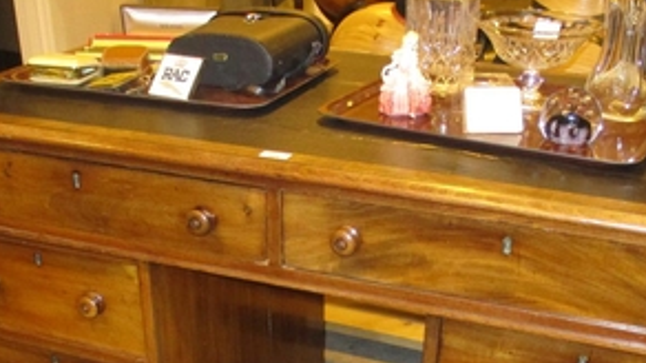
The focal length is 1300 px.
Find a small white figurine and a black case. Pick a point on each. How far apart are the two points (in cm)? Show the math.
Small white figurine: at (405, 83), depth ≈ 179.0 cm
Black case: at (255, 47), depth ≈ 186.1 cm
Offset in the image plane ≈ 22.3 cm
Depth offset = 186.1 - 179.0 = 7.1 cm
Straight-line distance = sqrt(offset in the image plane^2 + depth offset^2) = sqrt(22.3^2 + 7.1^2) = 23.4 cm
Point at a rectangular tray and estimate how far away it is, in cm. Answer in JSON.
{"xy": [525, 142], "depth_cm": 171.9}
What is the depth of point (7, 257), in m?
1.95
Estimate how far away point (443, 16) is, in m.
1.87
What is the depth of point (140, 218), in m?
1.80
